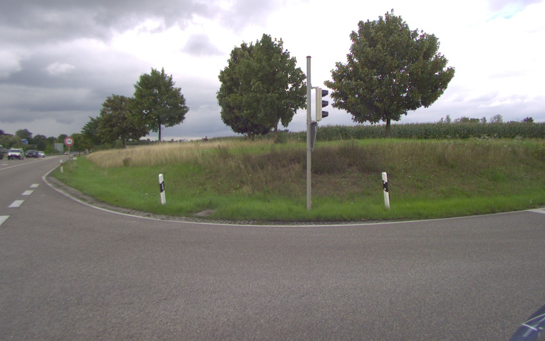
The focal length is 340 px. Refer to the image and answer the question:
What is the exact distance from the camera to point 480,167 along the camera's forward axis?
14.2 m

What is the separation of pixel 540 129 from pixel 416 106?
65.6ft

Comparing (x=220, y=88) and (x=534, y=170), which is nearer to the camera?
(x=534, y=170)

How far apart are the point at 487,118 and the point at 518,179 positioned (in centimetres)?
2983

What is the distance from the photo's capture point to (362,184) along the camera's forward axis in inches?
473

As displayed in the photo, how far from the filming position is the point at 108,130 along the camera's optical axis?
55362 mm

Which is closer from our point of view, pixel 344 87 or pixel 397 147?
pixel 397 147

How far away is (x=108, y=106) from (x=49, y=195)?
50.4 metres

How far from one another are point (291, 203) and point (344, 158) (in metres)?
4.05

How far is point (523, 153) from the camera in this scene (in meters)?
15.7

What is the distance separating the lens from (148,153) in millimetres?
21256

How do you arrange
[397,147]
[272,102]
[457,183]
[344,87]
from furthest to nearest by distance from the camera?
[344,87], [272,102], [397,147], [457,183]

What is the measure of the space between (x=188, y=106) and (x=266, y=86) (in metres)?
23.4

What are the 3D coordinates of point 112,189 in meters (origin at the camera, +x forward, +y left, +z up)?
(12.35, 5.90, -0.67)

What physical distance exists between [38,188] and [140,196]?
5.59 m

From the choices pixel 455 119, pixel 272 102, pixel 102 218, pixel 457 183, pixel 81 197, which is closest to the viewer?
pixel 102 218

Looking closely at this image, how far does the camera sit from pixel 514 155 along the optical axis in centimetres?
1540

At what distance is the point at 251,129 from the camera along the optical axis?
4185 cm

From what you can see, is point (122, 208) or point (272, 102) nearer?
point (122, 208)

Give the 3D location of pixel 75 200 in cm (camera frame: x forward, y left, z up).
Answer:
(1049, 620, -91)

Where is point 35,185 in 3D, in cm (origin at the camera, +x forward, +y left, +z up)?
(1454, 1042, -63)

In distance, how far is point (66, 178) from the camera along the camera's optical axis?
1767 centimetres

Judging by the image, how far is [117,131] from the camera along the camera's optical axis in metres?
54.4
